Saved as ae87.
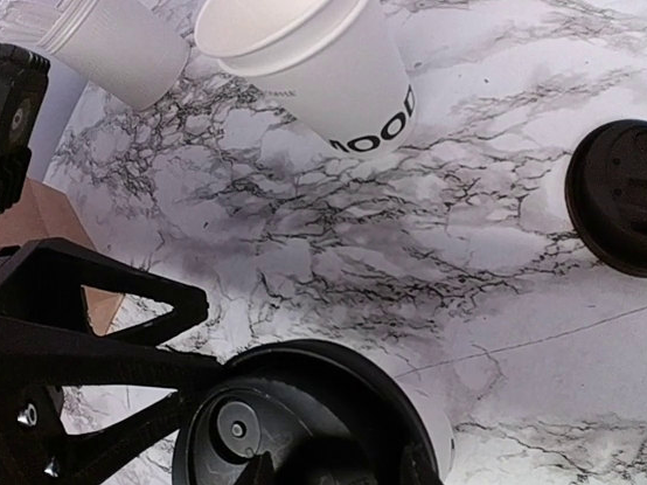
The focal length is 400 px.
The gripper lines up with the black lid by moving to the right.
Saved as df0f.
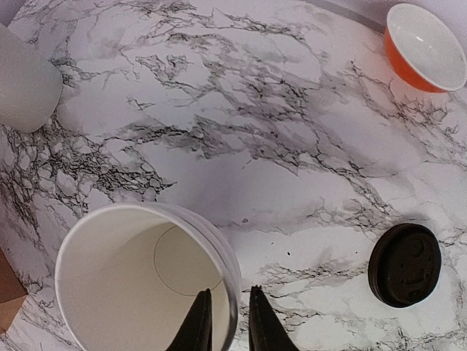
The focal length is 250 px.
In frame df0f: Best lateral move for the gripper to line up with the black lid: right.
